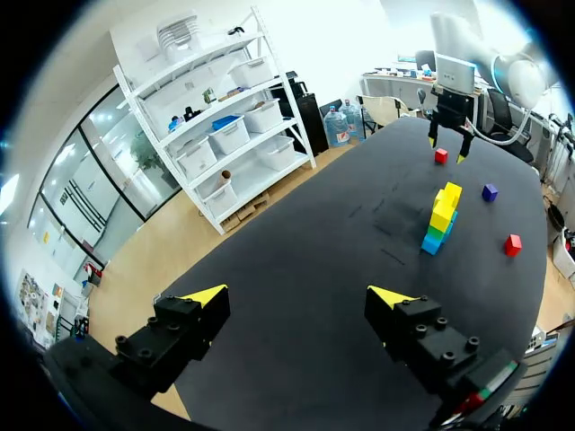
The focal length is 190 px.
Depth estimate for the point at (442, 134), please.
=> About 50.6 centimeters.
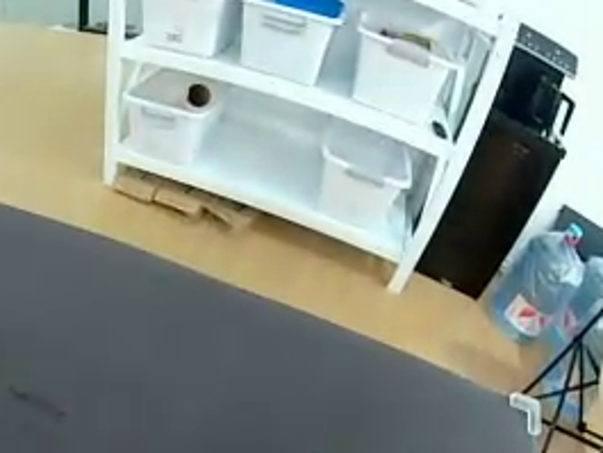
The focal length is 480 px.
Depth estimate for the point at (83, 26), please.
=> About 300.8 centimeters.
